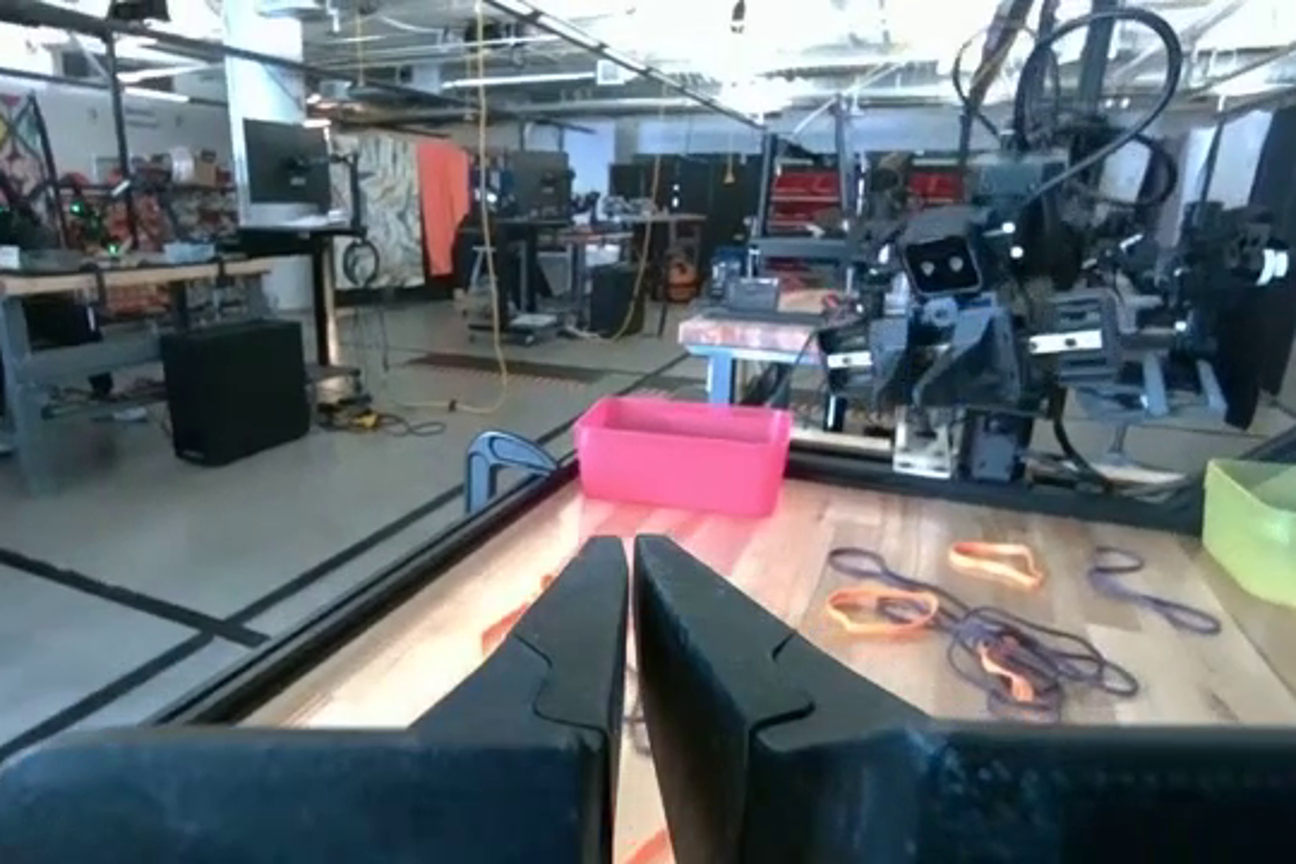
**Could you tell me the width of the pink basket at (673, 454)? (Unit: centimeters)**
17.4 cm

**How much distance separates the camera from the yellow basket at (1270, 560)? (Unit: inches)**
The camera is 20.3 in from the yellow basket at (1270, 560).

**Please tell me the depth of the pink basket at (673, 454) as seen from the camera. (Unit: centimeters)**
Estimated at 65.8 cm.

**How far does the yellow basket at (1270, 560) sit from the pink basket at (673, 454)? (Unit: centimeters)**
Looks like 41.3 cm.

